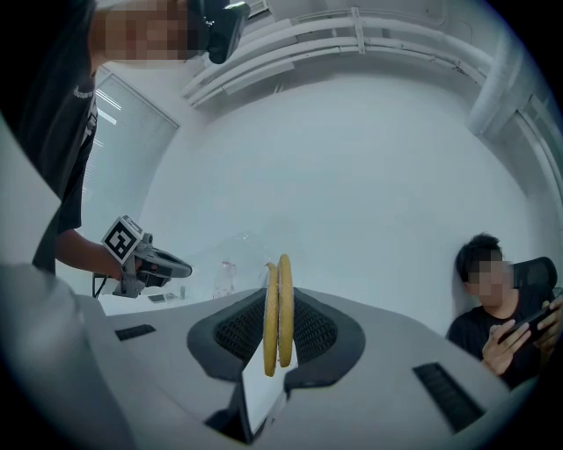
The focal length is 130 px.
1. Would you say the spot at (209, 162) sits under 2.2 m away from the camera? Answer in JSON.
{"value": true}
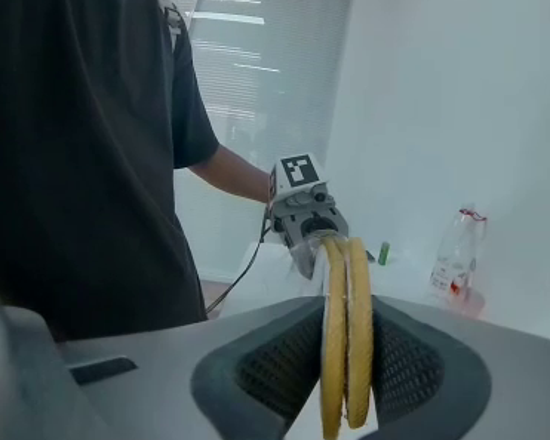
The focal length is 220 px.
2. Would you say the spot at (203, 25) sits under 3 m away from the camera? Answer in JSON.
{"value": true}
